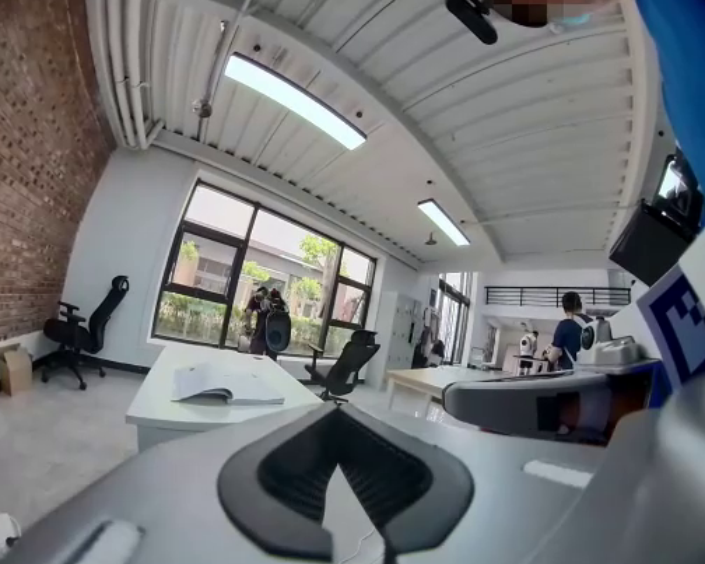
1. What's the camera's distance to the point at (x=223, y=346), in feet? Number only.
8.2
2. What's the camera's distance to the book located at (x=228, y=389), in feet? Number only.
1.7
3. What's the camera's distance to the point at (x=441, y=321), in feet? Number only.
17.1
